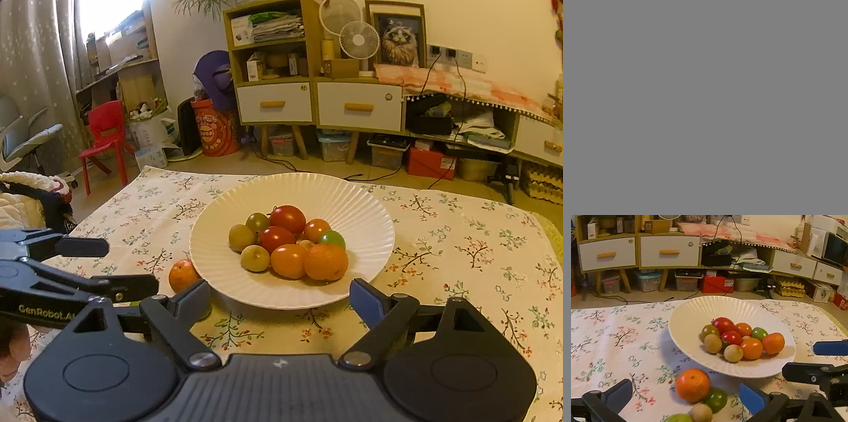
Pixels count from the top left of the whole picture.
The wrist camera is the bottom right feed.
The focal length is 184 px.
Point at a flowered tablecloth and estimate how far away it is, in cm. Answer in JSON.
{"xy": [593, 349], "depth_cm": 28.3}
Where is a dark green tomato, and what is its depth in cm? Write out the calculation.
Pixel: (717, 400)
Edges: (709, 406), (724, 391)
Apparent size = sqrt((724 - 709)**2 + (406 - 391)**2) = 21 px
Physical size ~ 2.5 cm
Distance from the camera = focal length * physical size / apparent size = 184 * 2.5 / 21 = 21.9 cm
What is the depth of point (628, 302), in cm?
109.7
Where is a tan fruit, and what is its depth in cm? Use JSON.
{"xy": [702, 414], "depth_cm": 19.3}
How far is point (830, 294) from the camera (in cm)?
134.5
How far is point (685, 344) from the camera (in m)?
0.26
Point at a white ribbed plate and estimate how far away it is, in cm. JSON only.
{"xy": [692, 329], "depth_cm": 30.1}
